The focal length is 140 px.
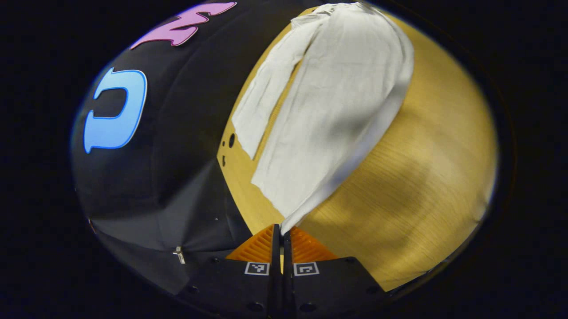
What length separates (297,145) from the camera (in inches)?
8.42

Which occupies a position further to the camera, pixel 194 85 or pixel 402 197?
pixel 194 85

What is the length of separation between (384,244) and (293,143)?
0.20m

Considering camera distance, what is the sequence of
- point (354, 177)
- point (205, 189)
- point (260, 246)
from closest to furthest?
point (260, 246) → point (354, 177) → point (205, 189)

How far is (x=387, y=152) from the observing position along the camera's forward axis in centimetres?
11.6

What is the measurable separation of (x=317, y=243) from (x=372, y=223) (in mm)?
71

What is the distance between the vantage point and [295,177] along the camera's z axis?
0.21 meters

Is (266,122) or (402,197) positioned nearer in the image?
(402,197)

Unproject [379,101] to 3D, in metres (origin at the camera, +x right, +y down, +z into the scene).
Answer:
(0.106, -0.077, 0.119)

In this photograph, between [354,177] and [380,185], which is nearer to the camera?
[380,185]

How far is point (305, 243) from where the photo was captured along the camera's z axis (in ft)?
0.31

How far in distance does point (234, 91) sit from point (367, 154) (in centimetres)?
54.1

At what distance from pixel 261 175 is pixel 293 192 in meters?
0.10

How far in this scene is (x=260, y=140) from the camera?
30.3cm

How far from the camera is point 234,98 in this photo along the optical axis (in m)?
0.50

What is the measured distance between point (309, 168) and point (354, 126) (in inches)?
3.43

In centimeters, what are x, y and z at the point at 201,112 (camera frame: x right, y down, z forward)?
(-29.6, -20.2, 41.9)

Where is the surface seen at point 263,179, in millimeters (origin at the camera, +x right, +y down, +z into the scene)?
(-39, 40, 273)

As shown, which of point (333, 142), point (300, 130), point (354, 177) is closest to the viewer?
point (354, 177)

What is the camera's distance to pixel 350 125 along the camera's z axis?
149mm

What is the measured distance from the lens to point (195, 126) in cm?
43.4

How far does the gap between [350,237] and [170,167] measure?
587 millimetres

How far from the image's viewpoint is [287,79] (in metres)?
0.26
